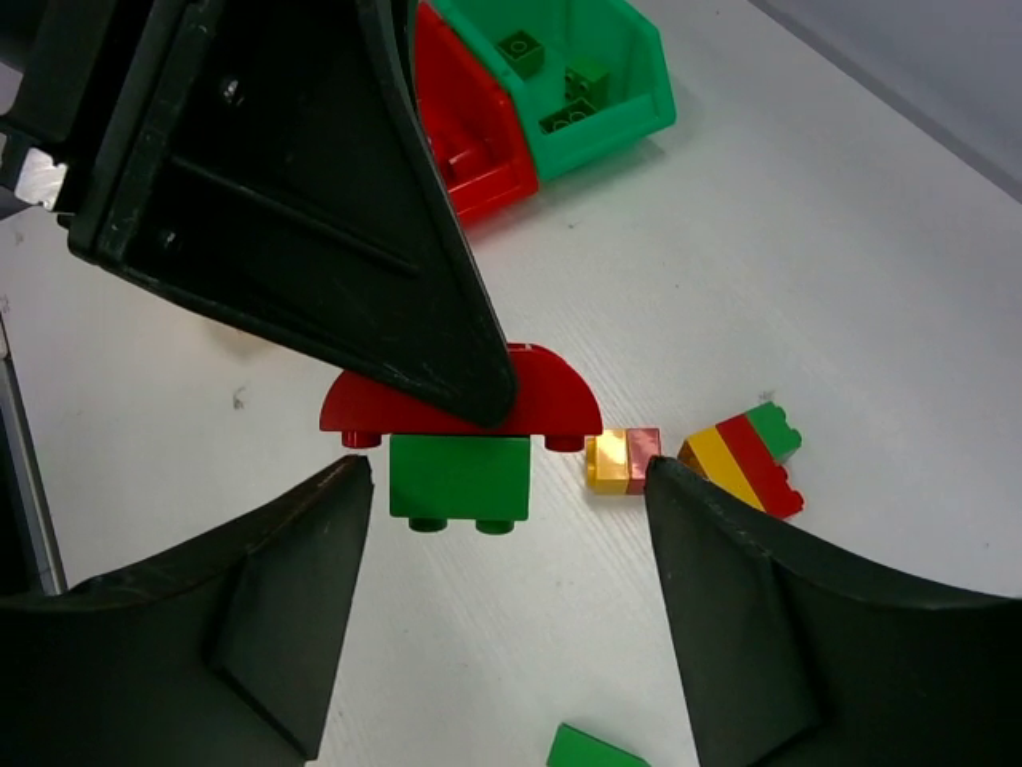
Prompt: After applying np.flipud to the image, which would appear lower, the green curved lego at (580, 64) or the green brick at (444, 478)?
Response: the green curved lego

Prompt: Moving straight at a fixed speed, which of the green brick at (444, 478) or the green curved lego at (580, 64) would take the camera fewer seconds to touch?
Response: the green brick

